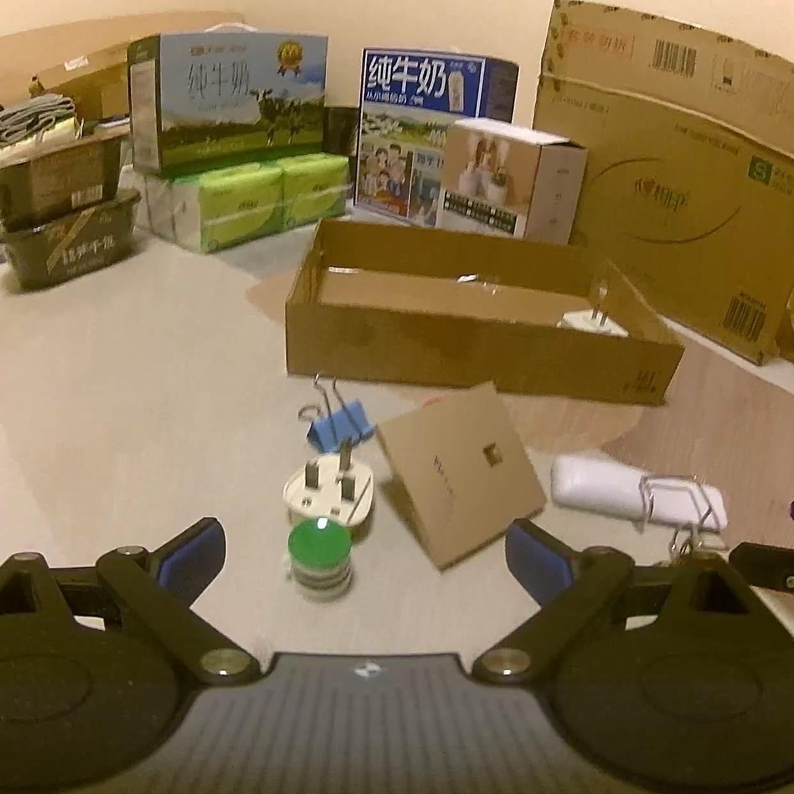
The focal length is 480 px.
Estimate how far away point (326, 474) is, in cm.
27.3
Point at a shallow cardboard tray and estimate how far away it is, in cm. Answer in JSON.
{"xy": [470, 354], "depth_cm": 35.4}
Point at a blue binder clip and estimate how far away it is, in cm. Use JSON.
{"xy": [341, 422], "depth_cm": 31.4}
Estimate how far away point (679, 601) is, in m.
0.067
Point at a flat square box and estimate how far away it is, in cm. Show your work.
Location: (460, 473)
Endpoints: (428, 402), (492, 541)
Apparent span = √((492 - 428)² + (541 - 402)²) = 153 px
Physical span ≈ 8.9 cm
Depth = focal length × physical span / apparent span = 480 × 8.9 / 153 = 27.9 cm
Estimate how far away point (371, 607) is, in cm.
23.0
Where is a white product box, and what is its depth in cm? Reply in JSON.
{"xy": [515, 180], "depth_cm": 47.2}
